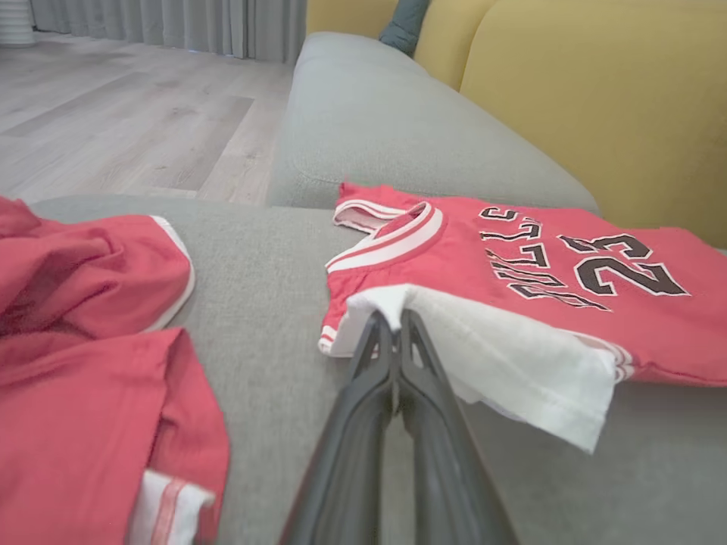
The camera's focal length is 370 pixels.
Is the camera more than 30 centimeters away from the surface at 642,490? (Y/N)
N
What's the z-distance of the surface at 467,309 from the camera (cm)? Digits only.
11.7
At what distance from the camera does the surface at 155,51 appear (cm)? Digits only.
293.9
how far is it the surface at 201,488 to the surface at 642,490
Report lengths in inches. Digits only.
7.7
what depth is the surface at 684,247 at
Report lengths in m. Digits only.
0.332
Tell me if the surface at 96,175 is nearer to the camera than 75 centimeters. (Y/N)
N
